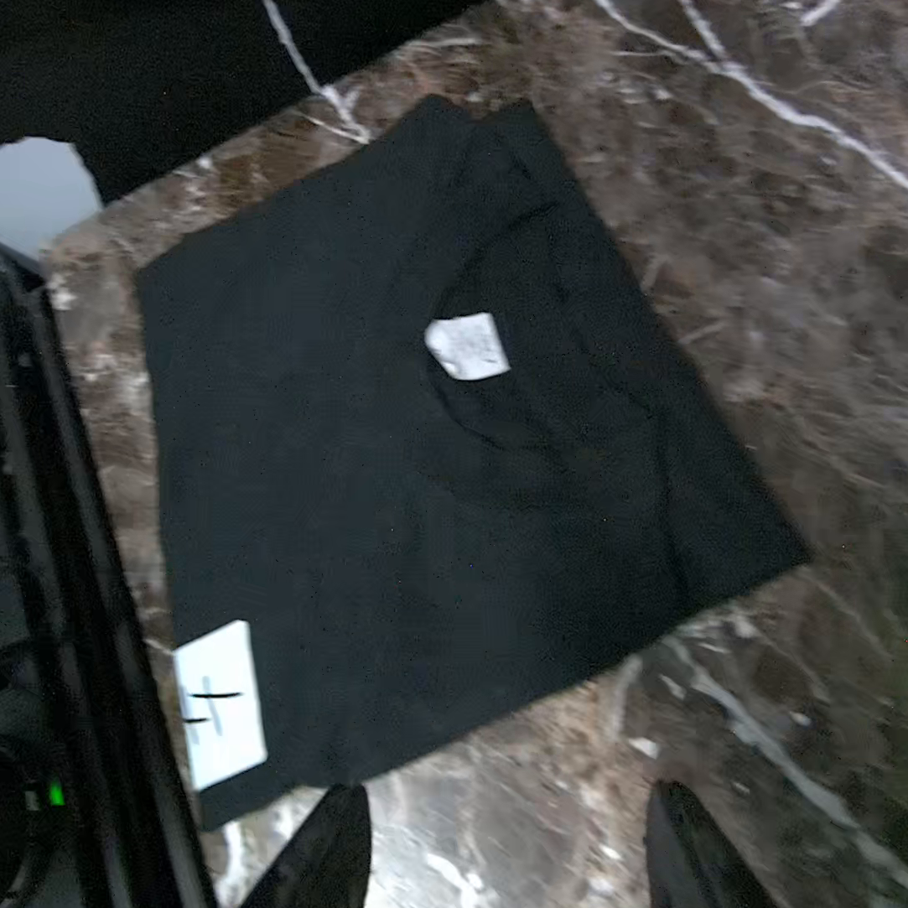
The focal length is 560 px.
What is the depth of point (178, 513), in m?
0.250
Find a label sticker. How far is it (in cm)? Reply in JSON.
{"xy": [215, 671], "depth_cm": 22.7}
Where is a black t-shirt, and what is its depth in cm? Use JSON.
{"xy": [454, 539], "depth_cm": 21.9}
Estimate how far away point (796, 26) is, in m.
0.312
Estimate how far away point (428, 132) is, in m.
0.292
